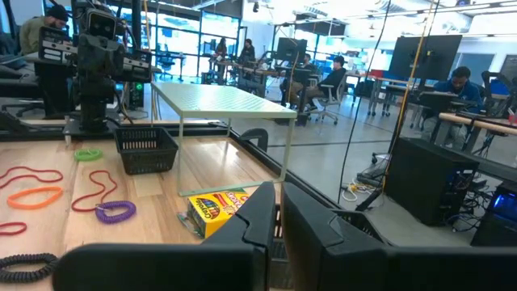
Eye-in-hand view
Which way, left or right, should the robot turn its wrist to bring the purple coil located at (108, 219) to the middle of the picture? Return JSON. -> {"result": "left"}
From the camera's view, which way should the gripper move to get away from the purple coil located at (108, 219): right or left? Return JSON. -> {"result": "right"}
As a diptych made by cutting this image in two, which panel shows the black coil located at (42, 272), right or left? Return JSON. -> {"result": "left"}
